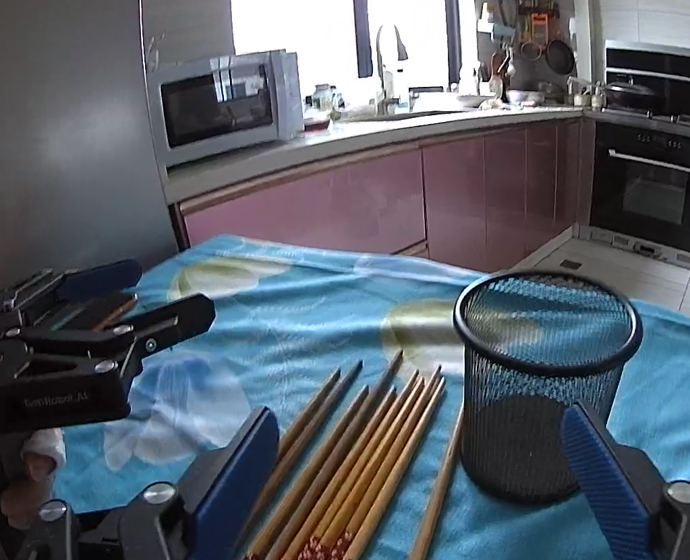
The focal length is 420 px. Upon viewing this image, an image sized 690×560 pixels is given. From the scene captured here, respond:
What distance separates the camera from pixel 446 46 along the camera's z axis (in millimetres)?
2173

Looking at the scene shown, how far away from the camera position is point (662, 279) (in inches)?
65.93

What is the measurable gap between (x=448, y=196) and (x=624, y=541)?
4.469 feet

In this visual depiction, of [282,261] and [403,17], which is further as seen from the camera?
[403,17]

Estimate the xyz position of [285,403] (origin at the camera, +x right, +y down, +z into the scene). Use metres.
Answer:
(-0.045, 0.089, 0.291)

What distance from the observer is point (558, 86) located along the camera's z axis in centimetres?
233.5

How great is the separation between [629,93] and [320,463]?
2.521m

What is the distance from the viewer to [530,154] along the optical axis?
64.67 inches

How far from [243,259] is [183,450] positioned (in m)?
0.328

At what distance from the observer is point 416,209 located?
4.119ft

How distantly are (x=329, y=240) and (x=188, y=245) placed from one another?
377 millimetres

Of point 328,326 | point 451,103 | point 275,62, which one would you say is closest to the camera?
point 328,326

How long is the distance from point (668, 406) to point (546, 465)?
12.8cm

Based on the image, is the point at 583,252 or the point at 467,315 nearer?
the point at 467,315

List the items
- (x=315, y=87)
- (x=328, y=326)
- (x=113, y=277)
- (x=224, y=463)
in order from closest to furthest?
(x=224, y=463) < (x=113, y=277) < (x=328, y=326) < (x=315, y=87)

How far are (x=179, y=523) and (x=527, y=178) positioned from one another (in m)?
1.891

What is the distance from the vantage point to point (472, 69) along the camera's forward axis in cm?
213.3

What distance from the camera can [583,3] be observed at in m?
1.955

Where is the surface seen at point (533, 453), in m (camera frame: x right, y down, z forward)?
(0.087, 0.083, 0.168)

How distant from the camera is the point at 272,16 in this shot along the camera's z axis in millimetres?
1431

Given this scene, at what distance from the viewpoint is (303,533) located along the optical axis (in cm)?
18.6

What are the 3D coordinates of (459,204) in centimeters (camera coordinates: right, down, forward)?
(39.6, -26.9, 139.9)

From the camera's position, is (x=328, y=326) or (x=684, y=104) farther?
(x=684, y=104)
